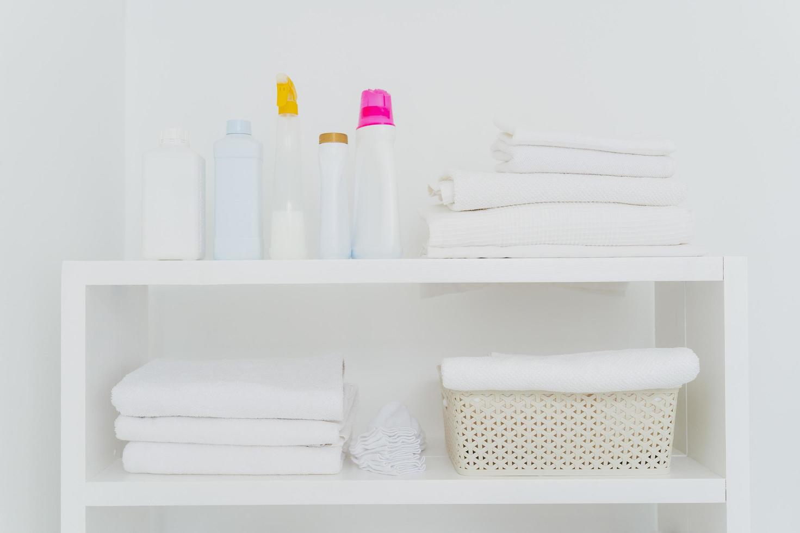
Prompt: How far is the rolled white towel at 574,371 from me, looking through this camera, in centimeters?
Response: Somewhere near 126.6 centimeters.

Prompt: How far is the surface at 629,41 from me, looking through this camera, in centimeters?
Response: Somewhere near 165.4 centimeters.

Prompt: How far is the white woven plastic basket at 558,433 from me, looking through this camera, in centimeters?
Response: Somewhere near 130.4 centimeters.

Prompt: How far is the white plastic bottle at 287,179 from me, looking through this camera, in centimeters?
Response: Somewhere near 134.9 centimeters.

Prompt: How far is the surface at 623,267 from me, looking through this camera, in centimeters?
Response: Somewhere near 128.3 centimeters.

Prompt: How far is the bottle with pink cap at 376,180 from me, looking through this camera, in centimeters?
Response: Somewhere near 135.0 centimeters.

